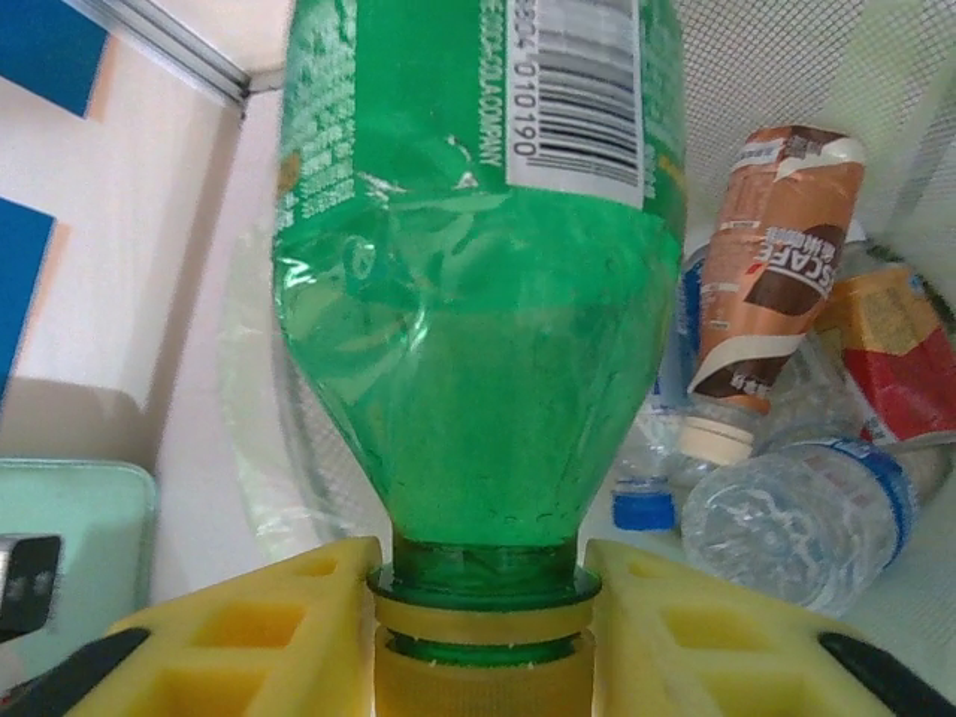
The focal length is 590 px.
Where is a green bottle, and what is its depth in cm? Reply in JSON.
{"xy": [478, 300], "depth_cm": 6.9}
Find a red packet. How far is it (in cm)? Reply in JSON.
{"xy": [889, 344], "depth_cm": 29.7}
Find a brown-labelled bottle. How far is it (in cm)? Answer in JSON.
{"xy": [777, 254], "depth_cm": 26.6}
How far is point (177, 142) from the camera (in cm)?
69.5
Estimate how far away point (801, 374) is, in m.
0.289
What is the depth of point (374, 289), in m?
0.072
